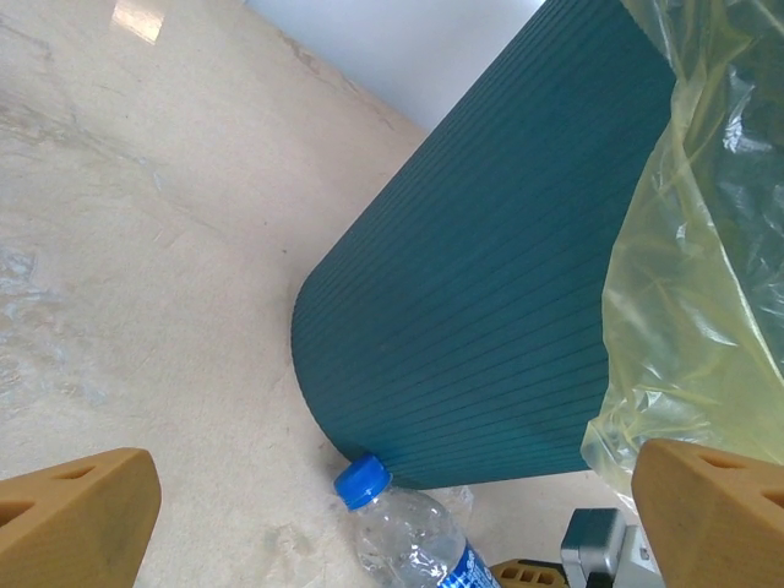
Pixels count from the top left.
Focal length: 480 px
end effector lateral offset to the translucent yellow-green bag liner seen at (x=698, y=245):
Right by 7.9 cm.
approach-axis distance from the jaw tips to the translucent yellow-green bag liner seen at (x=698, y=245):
4.5 cm.
